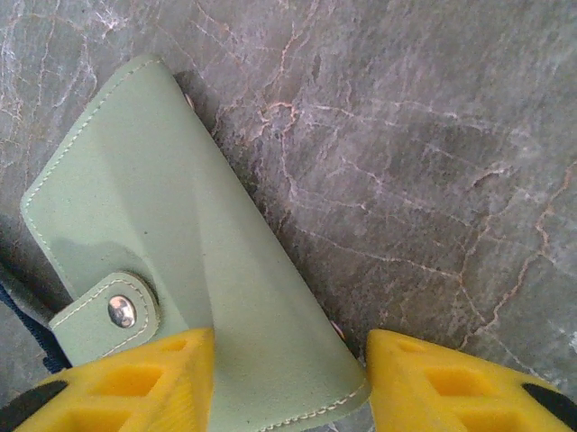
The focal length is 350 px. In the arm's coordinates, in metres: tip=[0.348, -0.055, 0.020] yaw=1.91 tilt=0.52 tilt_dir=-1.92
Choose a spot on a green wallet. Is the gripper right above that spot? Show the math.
Green wallet: at (141, 215)
Spot straight below the gripper: (293, 345)
Error right in the picture ≈ -0.042 m
Error up in the picture ≈ 0.034 m
Picture right, in the arm's axes = (cos(yaw), sin(yaw)) = (cos(1.91), sin(1.91)) = (-0.333, 0.943)
Picture up, in the arm's axes = (-sin(yaw), cos(yaw)) = (-0.943, -0.333)
Move = error right · picture right + error up · picture up = -0.042 · (-0.333, 0.943) + 0.034 · (-0.943, -0.333) = (-0.018, -0.051) m
New position = tip + move = (0.348, -0.055) + (-0.018, -0.051) = (0.330, -0.106) m
Distance to move = √((-0.018)² + (-0.051)²) = 0.054 m
Lined up (within 0.02 m)? 0.054 ≥ 0.02, so no
